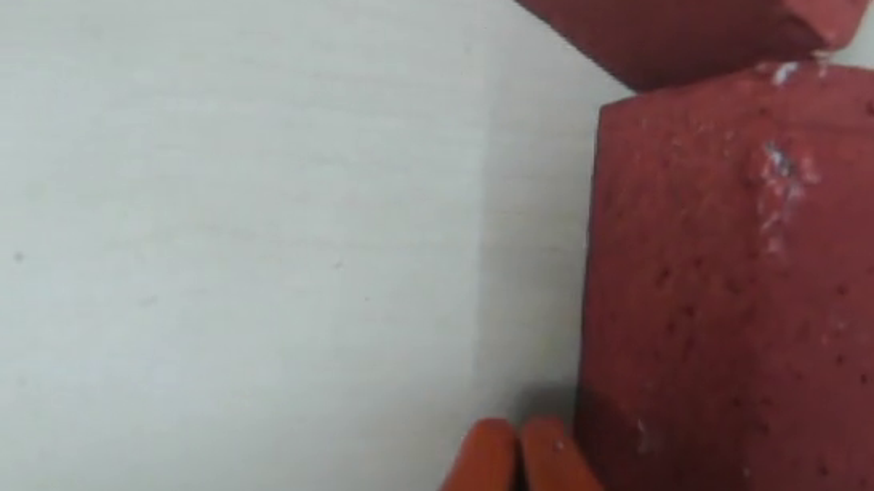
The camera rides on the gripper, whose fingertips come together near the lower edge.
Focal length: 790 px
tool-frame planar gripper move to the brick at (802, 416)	3.4 centimetres right, then 2.2 centimetres up
